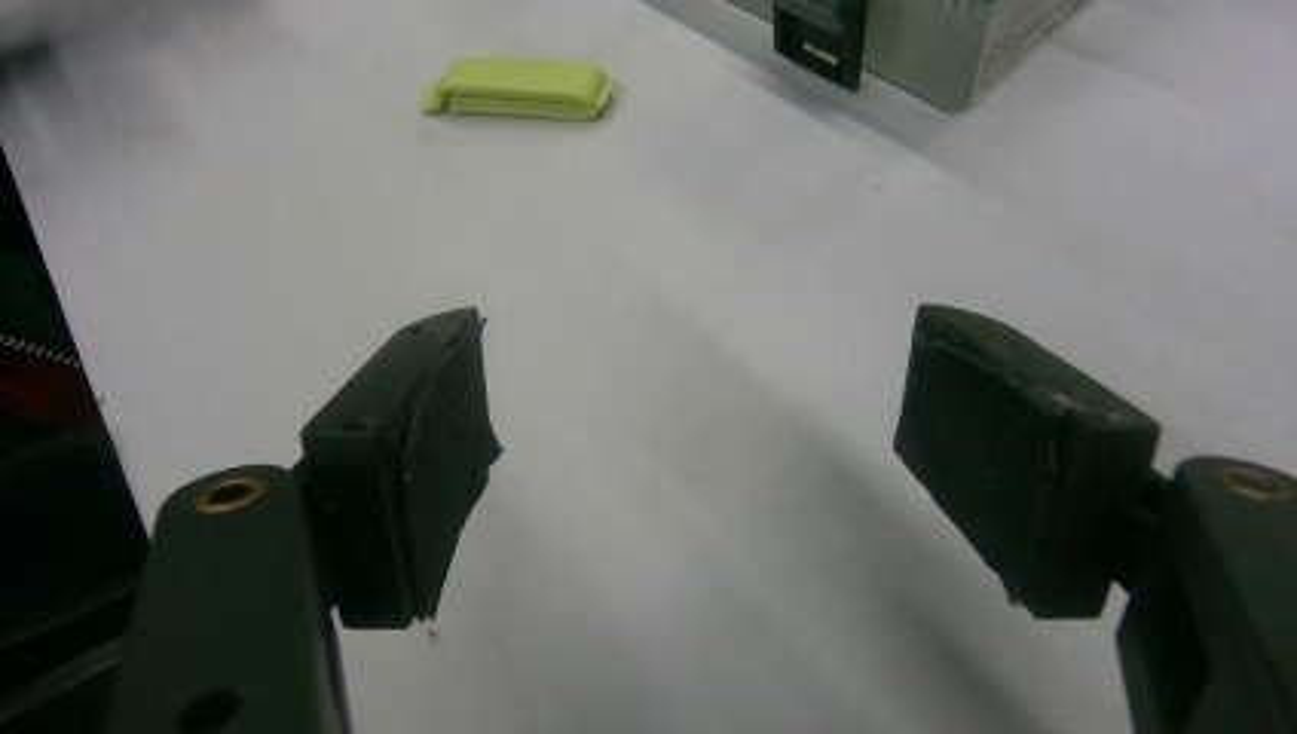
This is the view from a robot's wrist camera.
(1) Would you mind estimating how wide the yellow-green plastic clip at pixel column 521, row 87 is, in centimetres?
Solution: ~1.6 centimetres
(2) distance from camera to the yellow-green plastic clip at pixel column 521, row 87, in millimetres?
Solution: ~192 millimetres
